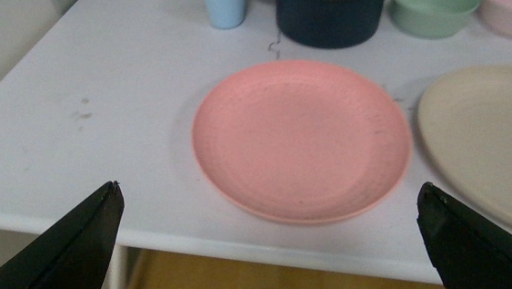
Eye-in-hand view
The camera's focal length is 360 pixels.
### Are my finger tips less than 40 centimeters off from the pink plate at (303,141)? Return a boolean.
True

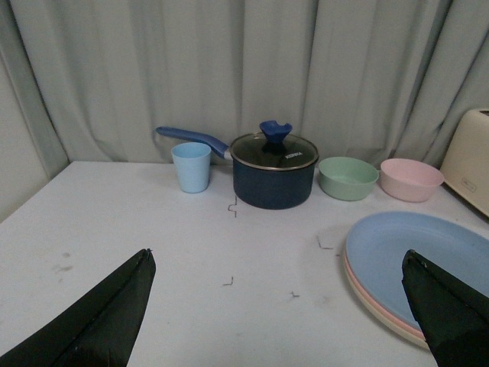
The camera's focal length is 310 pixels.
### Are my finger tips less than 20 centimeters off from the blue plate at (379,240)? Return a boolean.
False

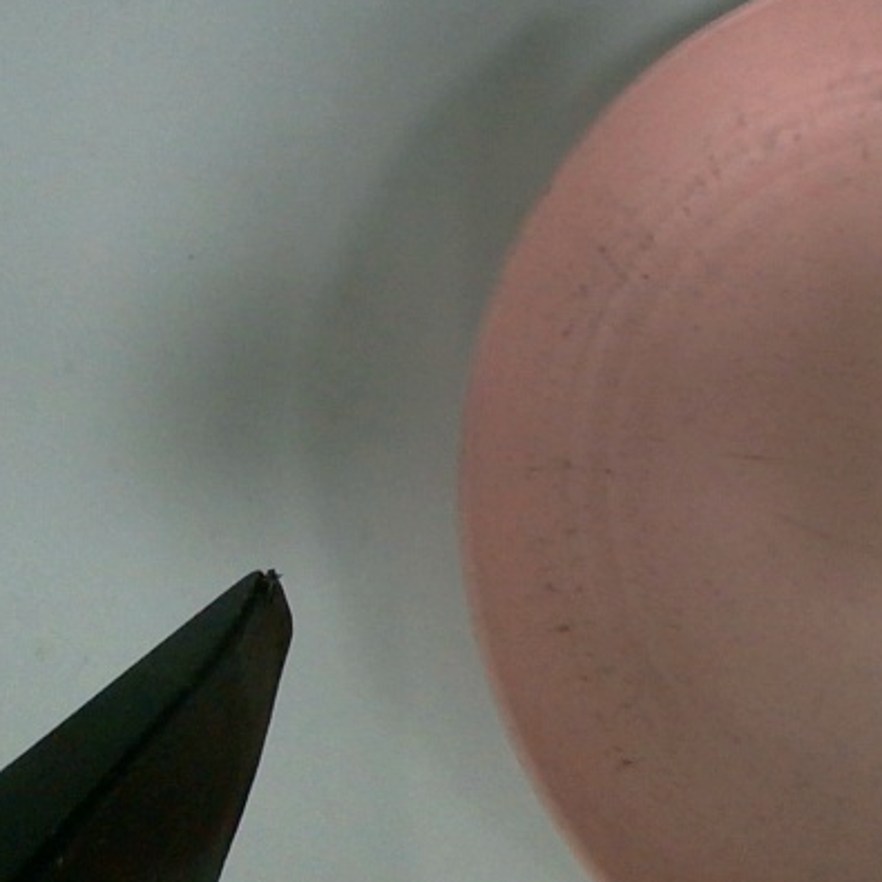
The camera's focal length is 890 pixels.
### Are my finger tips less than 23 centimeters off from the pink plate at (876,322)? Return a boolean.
True

